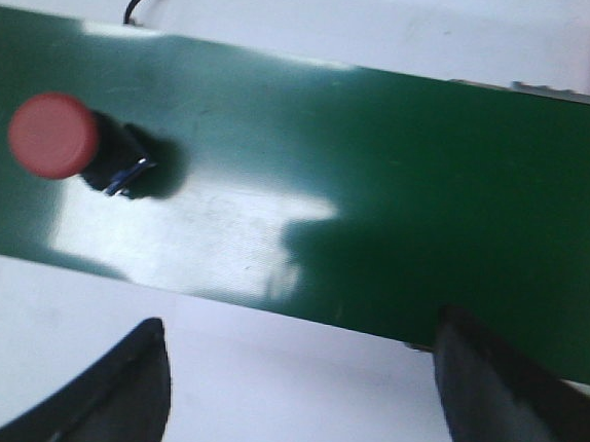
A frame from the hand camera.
Tell me the distance from the viewpoint to point (189, 149). Report lengths in inches. Leave out the unit.
11.3

What depth does the camera see point (322, 390) at (inches)? Leave out the unit.
13.6

What's the distance between point (322, 390) and point (175, 353) (inches)? Leave out the unit.
4.2

distance camera point (290, 30)
Report lengths in inches. Leave out the unit.
13.8

What distance separates point (290, 30) from point (189, 149) (inches)? Leave out the unit.
4.9

Tell me how far into the scene point (175, 353) sits, measured from the camera. Report lengths in inches. Leave out the unit.
14.0

